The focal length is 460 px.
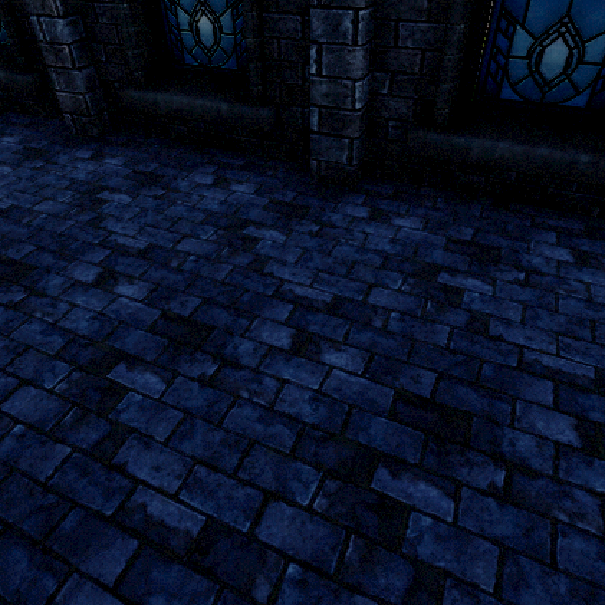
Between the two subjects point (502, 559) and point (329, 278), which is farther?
point (329, 278)

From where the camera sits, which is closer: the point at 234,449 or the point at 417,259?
the point at 234,449

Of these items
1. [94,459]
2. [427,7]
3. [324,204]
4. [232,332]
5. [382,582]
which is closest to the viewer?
[382,582]

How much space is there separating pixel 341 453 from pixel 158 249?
2050 mm

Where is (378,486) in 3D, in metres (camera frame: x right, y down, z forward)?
(0.33, 0.79, 2.11)

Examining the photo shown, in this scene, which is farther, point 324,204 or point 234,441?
point 324,204

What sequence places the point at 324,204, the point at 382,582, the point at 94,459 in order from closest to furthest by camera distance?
the point at 382,582
the point at 94,459
the point at 324,204

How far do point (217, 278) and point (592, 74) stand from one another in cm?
306

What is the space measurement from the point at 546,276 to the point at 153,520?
2744mm

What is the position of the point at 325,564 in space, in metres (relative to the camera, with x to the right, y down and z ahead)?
(0.09, 1.00, 1.90)

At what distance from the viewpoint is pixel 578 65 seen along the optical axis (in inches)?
125

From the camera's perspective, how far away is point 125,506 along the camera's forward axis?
2067 mm

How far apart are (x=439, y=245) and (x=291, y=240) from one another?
110 centimetres

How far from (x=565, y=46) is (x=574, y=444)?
107 inches

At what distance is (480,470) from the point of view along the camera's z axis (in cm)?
216

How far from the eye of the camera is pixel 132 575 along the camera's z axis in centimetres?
188

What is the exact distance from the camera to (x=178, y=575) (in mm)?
1880

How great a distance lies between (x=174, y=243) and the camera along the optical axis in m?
3.46

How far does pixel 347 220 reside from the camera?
3652mm

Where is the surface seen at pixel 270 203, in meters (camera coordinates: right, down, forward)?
(-0.27, -0.87, 3.87)

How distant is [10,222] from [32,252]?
1.87 ft

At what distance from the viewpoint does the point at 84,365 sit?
2.62m

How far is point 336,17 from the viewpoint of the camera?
10.3 ft
